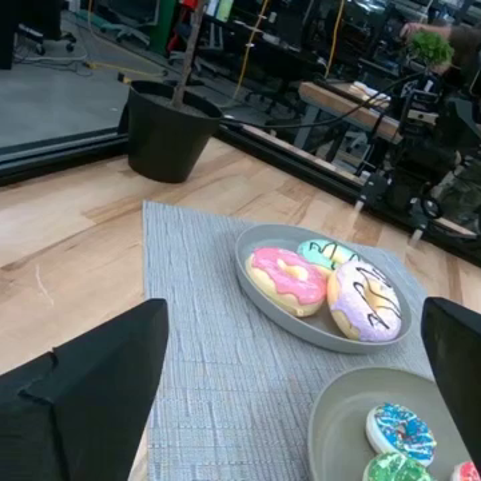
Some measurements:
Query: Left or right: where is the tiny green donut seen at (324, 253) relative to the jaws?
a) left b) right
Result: b) right
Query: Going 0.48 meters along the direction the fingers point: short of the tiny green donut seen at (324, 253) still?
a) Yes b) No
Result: b) No
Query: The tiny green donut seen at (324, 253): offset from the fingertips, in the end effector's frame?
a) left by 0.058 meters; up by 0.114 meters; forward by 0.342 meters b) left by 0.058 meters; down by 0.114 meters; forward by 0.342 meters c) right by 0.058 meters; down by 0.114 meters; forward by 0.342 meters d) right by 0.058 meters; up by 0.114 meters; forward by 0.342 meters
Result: c) right by 0.058 meters; down by 0.114 meters; forward by 0.342 meters
